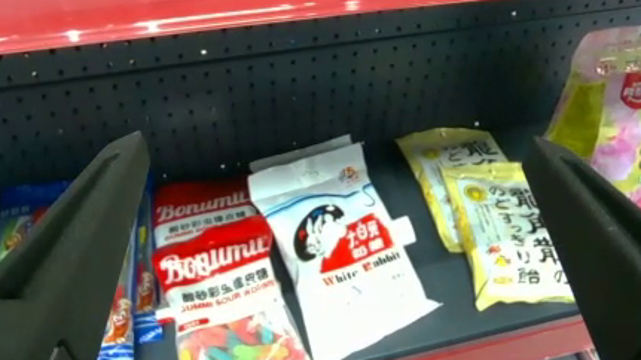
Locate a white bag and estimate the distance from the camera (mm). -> x=341, y=247, 519 mm
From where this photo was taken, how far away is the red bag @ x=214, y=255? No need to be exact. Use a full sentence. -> The range from the camera to the red bag @ x=214, y=255 is 495 mm.
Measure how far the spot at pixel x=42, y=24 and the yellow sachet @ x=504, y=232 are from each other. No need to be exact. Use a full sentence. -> Going straight from the spot at pixel x=42, y=24 to the yellow sachet @ x=504, y=232 covers 513 mm.
